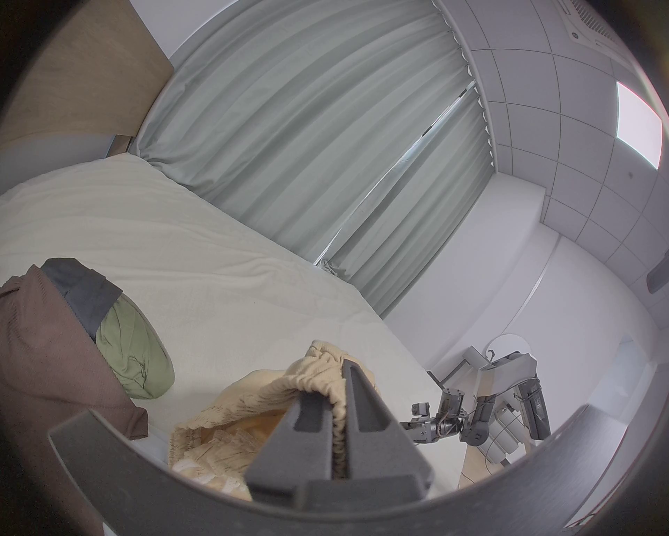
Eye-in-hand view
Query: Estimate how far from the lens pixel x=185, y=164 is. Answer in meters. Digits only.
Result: 0.70
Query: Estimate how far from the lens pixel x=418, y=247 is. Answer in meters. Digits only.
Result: 1.86
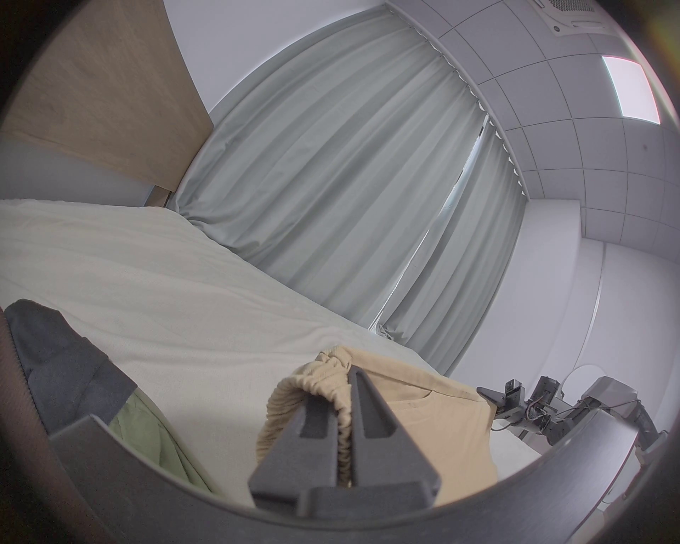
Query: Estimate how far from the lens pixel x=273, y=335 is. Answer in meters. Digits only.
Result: 0.41
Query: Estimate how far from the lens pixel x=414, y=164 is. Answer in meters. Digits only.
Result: 1.09
